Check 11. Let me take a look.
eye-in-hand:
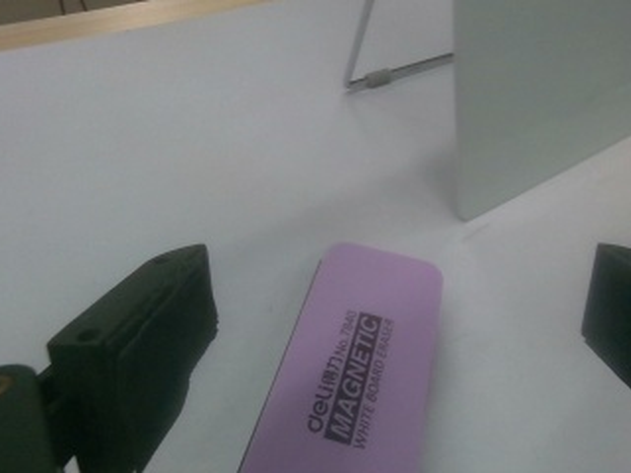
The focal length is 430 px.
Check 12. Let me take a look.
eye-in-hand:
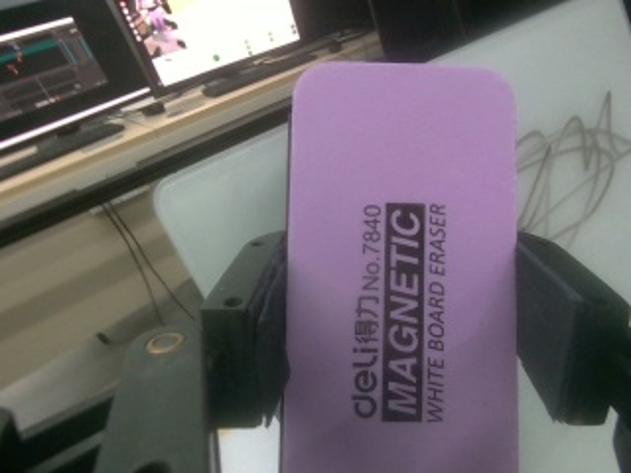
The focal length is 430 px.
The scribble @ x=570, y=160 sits 16.9 cm from the camera.
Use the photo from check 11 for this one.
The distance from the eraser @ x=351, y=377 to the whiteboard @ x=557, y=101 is 19.1 cm.
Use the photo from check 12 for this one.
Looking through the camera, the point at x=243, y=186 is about 12.5 cm away.
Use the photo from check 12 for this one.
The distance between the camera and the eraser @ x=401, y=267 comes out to 7.9 cm.
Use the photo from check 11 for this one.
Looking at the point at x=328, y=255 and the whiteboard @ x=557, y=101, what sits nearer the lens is the point at x=328, y=255.
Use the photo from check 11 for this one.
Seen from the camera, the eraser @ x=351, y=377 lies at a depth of 14.6 cm.
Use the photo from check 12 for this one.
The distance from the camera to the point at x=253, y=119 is 123.4 cm.
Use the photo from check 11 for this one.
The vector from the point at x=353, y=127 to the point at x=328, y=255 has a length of 13.3 cm.
